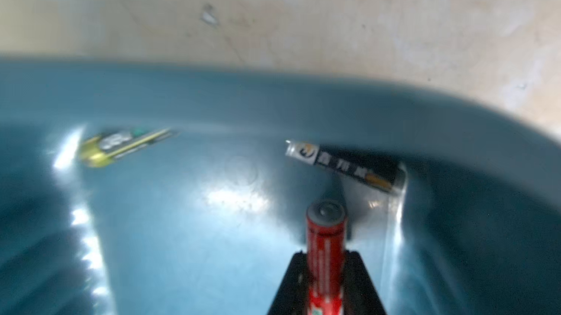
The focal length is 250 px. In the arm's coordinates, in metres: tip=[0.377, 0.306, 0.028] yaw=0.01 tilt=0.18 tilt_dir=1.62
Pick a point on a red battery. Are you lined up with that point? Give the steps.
Red battery: at (326, 230)
Going straight down, the gripper lands at: (326, 270)
Gap right in the image ~ -0.002 m
Gap up in the image ~ 0.025 m
Image right, in the arm's axes = (cos(yaw), sin(yaw)) = (cos(0.01), sin(0.01)) = (1.000, 0.010)
Image up, in the arm's axes = (-sin(yaw), cos(yaw)) = (-0.010, 1.000)
Move = gap right * image right + gap up * image up = -0.002 * (1.000, 0.010) + 0.025 * (-0.010, 1.000) = (-0.002, 0.025) m
New position = tip + move = (0.377, 0.306) + (-0.002, 0.025) = (0.375, 0.331) m
Distance to move = sqrt((-0.002)**2 + 0.025**2) = 0.025 m
Lined up (within 0.02 m)? 0.025 >= 0.02, so no
